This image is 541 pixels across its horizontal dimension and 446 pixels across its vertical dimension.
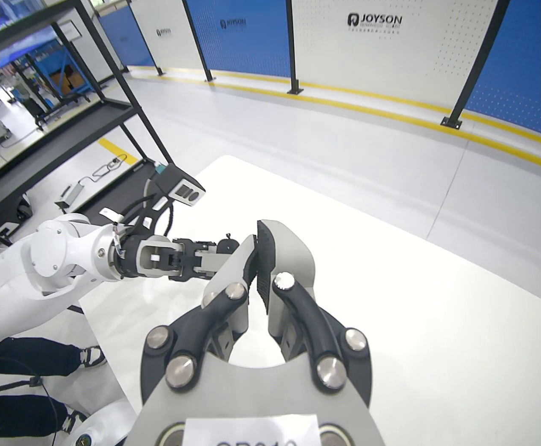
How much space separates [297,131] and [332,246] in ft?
4.44

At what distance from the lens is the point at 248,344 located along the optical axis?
36.2 cm

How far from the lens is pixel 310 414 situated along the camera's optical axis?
0.05m

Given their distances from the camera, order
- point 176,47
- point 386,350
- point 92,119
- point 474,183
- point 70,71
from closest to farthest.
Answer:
point 386,350, point 92,119, point 474,183, point 176,47, point 70,71

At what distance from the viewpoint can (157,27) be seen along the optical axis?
212.8 centimetres

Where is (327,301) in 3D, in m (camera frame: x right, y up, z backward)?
(0.102, -0.149, -0.384)

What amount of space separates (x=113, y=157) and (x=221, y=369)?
2345 mm

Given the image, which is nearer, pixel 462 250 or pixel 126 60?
pixel 462 250

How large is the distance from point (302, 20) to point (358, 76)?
22.63 inches

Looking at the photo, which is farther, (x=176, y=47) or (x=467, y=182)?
(x=176, y=47)

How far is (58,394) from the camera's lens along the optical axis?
31.22 inches

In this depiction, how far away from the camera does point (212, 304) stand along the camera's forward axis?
0.257 ft

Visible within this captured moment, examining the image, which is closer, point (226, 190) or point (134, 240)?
point (134, 240)

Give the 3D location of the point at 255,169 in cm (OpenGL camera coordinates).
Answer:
(-4.9, 15.5, -61.6)

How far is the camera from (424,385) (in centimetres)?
29.3

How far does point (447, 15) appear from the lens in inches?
40.39

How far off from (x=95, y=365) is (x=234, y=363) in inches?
36.73

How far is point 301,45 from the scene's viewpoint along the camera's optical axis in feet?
5.07

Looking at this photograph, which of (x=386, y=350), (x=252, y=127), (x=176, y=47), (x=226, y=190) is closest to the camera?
(x=386, y=350)

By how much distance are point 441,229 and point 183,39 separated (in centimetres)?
290.2

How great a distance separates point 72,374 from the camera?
838mm

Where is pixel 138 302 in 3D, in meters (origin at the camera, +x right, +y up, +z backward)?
(-0.285, -0.173, -0.428)

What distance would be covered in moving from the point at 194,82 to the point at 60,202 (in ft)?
6.43
